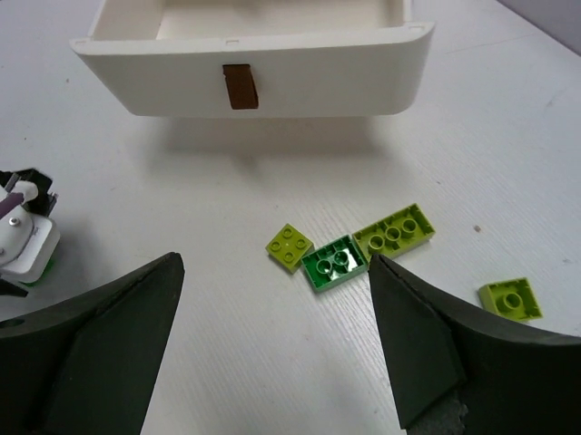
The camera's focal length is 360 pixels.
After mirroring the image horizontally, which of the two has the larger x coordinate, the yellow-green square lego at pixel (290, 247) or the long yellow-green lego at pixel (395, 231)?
the yellow-green square lego
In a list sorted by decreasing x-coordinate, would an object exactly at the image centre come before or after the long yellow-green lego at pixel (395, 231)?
after
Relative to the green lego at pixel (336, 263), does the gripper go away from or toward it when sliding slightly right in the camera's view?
toward
